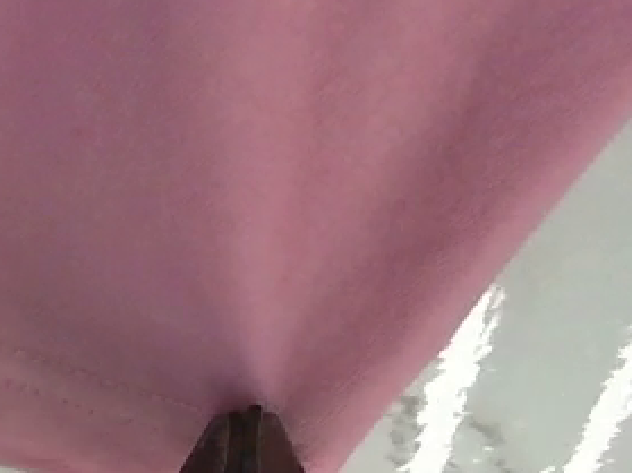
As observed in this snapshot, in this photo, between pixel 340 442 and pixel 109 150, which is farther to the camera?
pixel 340 442

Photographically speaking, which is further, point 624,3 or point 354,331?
point 354,331

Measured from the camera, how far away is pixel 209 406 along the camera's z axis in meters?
0.149

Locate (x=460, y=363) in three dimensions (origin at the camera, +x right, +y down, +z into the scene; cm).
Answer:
(2.6, 2.3, 16.3)

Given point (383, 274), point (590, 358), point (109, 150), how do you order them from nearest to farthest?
point (109, 150)
point (383, 274)
point (590, 358)

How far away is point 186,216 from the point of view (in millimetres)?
129

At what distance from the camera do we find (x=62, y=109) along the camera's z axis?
0.116m

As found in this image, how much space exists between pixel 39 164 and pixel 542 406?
109mm

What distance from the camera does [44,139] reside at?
0.118m

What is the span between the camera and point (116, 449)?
0.148 metres

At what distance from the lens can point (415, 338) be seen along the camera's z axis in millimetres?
155

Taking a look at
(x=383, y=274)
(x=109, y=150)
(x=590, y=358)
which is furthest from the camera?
(x=590, y=358)

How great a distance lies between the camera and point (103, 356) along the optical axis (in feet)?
0.454

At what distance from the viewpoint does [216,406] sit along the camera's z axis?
149 mm

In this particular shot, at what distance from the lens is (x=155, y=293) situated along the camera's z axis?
135 millimetres

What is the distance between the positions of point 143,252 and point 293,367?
0.116 feet

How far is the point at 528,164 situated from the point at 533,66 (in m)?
0.015

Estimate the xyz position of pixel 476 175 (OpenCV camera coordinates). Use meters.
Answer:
(0.024, -0.009, 0.139)

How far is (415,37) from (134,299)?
2.20 inches

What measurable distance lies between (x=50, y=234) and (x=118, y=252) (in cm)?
1.0

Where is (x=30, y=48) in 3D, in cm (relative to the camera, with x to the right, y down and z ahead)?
(-3.6, -2.3, 11.1)

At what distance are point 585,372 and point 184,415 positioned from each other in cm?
7.9

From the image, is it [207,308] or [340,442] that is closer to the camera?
[207,308]
